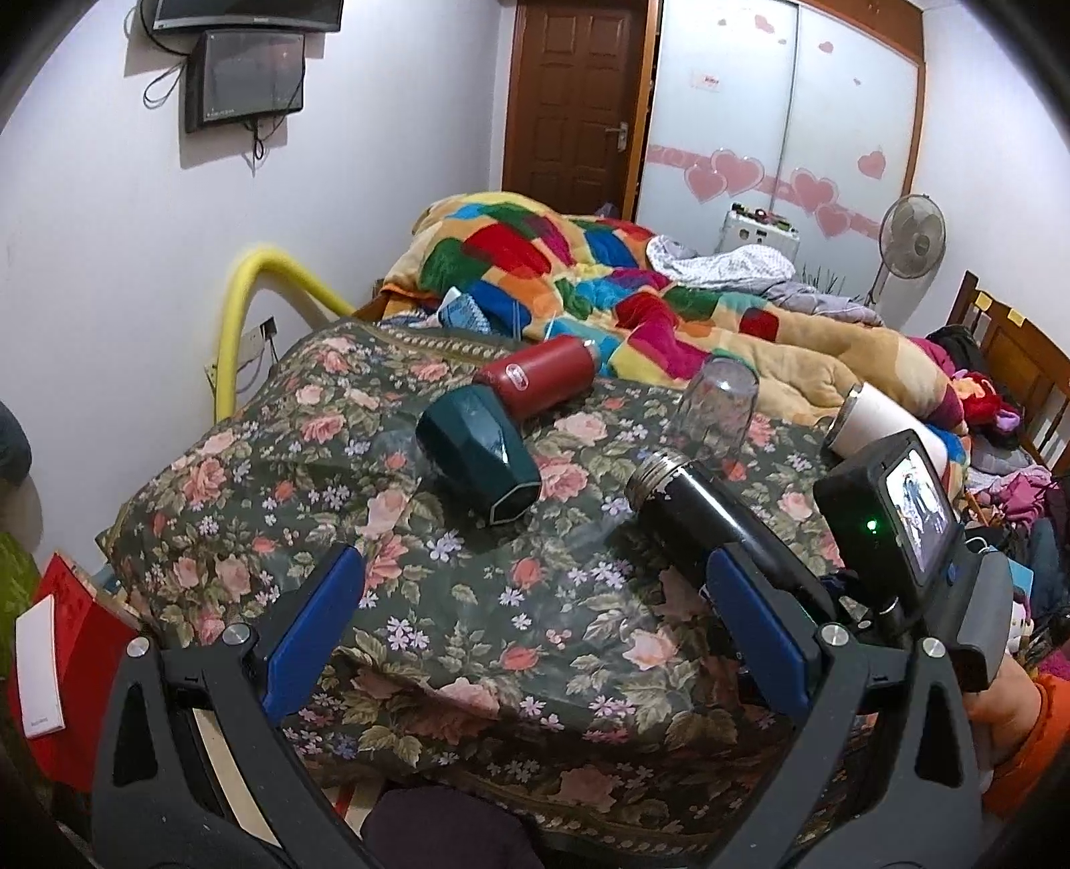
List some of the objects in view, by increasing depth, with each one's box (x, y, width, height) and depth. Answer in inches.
1. black thermos bottle: [625, 451, 211, 173], 9.4 in
2. dark green cup: [416, 384, 126, 141], 10.9 in
3. clear glass jar: [666, 356, 93, 118], 12.7 in
4. red thermos bottle: [473, 336, 128, 87], 13.7 in
5. colorful patchwork blanket: [384, 193, 578, 236], 29.1 in
6. yellow foam tube: [215, 247, 141, 175], 37.7 in

